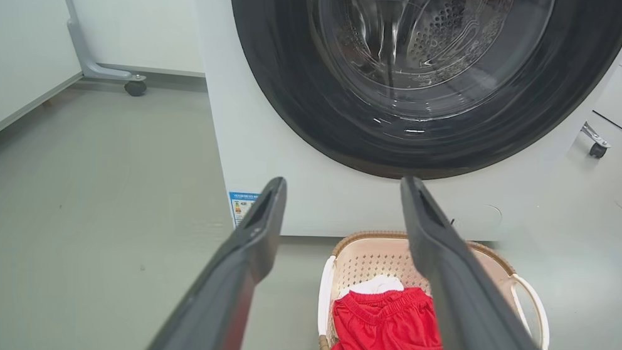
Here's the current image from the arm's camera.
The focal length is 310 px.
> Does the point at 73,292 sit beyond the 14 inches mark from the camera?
Yes.
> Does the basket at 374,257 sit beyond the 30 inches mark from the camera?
No.
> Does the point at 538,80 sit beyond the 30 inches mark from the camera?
No.
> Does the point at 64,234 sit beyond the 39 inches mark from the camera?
No.
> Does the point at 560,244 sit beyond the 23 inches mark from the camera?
Yes.
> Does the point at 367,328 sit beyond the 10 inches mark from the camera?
Yes.
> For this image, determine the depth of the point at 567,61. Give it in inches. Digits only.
14.7
